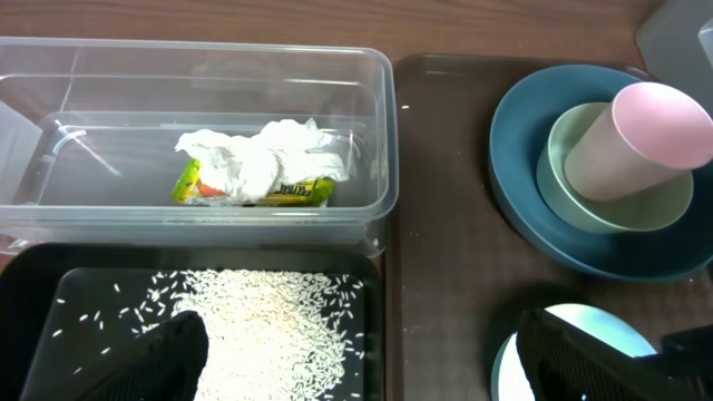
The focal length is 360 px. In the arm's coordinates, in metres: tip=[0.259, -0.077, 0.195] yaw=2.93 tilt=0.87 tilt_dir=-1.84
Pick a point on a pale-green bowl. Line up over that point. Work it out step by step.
Pale-green bowl: at (644, 212)
Spot straight below the gripper: (340, 349)
Offset right in the image ~ 0.250 m
Offset up in the image ~ 0.107 m
Image right, in the arm's axes = (cos(yaw), sin(yaw)) = (cos(2.93), sin(2.93)) = (-0.978, 0.210)
Image up, in the arm's axes = (-sin(yaw), cos(yaw)) = (-0.210, -0.978)
Move = offset right * image right + offset up * image up = 0.250 * (-0.978, 0.210) + 0.107 * (-0.210, -0.978) = (-0.267, -0.052) m
New position = tip + move = (0.259, -0.077) + (-0.267, -0.052) = (-0.008, -0.129) m
Length of the move = sqrt((-0.267)**2 + (-0.052)**2) = 0.272 m
Lined up to begin with (within 0.02 m)? 0.272 >= 0.02, so no
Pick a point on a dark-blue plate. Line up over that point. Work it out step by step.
Dark-blue plate: at (660, 255)
Spot straight below the gripper: (340, 349)
Offset right in the image ~ 0.254 m
Offset up in the image ~ 0.070 m
Image right, in the arm's axes = (cos(yaw), sin(yaw)) = (cos(2.93), sin(2.93)) = (-0.978, 0.210)
Image up, in the arm's axes = (-sin(yaw), cos(yaw)) = (-0.210, -0.978)
Move = offset right * image right + offset up * image up = 0.254 * (-0.978, 0.210) + 0.070 * (-0.210, -0.978) = (-0.263, -0.015) m
New position = tip + move = (0.259, -0.077) + (-0.263, -0.015) = (-0.004, -0.092) m
Length of the move = sqrt((-0.263)**2 + (-0.015)**2) = 0.263 m
Lined up to begin with (within 0.02 m)? 0.263 >= 0.02, so no
